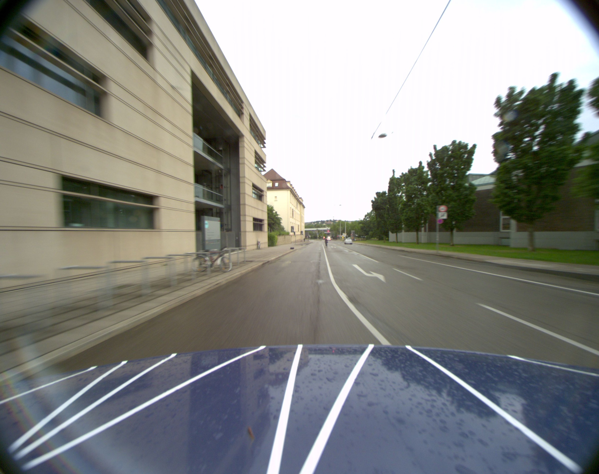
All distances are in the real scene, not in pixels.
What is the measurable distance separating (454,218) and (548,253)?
11256 mm

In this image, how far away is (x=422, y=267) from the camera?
37.8ft

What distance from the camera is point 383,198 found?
47.7 metres

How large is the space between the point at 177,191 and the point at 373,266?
1202cm

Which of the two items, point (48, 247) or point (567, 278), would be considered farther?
point (567, 278)

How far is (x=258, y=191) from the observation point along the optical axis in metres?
27.5

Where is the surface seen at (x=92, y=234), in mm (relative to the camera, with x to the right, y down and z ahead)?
(-7876, -172, 7940)

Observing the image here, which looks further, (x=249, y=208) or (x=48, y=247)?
(x=249, y=208)

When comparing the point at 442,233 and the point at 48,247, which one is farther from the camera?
the point at 442,233

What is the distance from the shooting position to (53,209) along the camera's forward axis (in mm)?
6520

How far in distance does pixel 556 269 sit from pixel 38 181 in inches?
846

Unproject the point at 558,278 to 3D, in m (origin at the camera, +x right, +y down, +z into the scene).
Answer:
(10.39, 1.58, 8.48)

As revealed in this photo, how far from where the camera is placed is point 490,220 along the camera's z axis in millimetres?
30073

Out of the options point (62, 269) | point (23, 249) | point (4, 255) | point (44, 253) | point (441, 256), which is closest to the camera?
point (4, 255)

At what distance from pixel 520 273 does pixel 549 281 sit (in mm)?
1948

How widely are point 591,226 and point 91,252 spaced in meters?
36.4

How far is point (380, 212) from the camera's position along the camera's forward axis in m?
57.2

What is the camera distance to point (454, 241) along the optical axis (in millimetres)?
33424

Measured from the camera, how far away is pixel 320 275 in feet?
29.8

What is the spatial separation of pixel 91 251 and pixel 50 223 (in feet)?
4.77

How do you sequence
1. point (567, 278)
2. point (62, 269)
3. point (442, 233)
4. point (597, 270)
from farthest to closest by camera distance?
point (442, 233), point (597, 270), point (567, 278), point (62, 269)

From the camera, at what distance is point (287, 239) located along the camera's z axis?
181ft

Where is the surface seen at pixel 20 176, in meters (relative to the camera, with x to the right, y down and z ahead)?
(-7.76, -1.72, 5.82)
